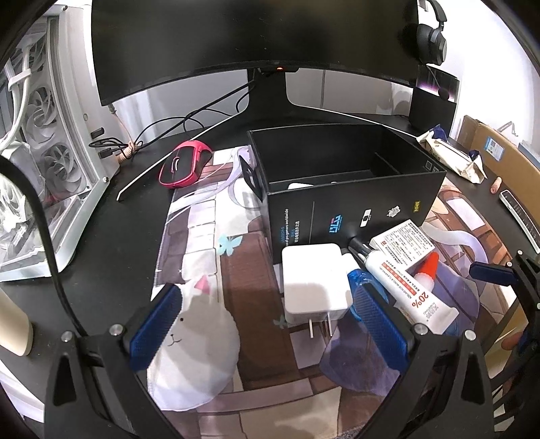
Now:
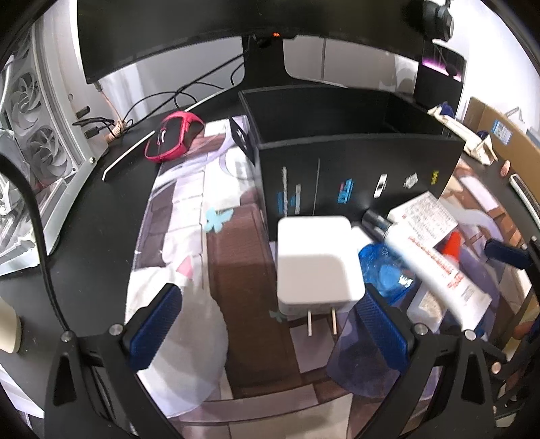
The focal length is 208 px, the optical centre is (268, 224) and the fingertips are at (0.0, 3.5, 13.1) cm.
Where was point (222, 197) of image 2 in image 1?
[232, 224]
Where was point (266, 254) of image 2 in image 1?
[270, 274]
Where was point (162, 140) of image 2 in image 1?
[176, 168]
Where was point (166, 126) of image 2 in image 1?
[178, 154]
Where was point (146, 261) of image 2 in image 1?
[166, 278]
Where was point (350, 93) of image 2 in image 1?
[347, 130]
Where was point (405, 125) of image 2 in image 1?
[395, 158]
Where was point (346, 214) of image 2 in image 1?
[336, 242]
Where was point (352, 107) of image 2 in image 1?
[347, 143]
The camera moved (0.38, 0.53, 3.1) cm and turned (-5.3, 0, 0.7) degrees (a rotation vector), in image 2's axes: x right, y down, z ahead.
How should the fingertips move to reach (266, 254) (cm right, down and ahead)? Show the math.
In image 1: (270, 274)
Lens distortion: small
Corrected for the turn = (270, 274) rotated by (5.3, 0, -0.7) degrees = (270, 254)
Parallax in x = 270 − 266 = 4 px, too small to triangulate
Depth ≈ 13.9 cm
Right of the camera = (x − centre x) × depth / focal length = (266 − 268) × 13.9 / 208 = -0.1 cm
Down from the camera = (y − centre y) × depth / focal length = (254 − 224) × 13.9 / 208 = 2.0 cm
Offset = (right, down, depth) − fingertips = (-0.1, 2.0, 13.9) − (0.0, 3.5, 13.1) = (-0.1, -1.5, 0.8) cm
Between the fingers? maybe
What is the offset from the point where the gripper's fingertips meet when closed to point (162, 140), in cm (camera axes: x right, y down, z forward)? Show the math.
In image 1: (176, 168)
Lens distortion: too large to triangulate
Depth ≈ 21.4 cm
Right of the camera ≈ -12.9 cm
Down from the camera ≈ -10.2 cm
Offset = (right, down, depth) − fingertips = (-12.9, -10.2, 21.4) − (0.0, 3.5, 13.1) = (-12.9, -13.7, 8.3) cm
Between the fingers? no
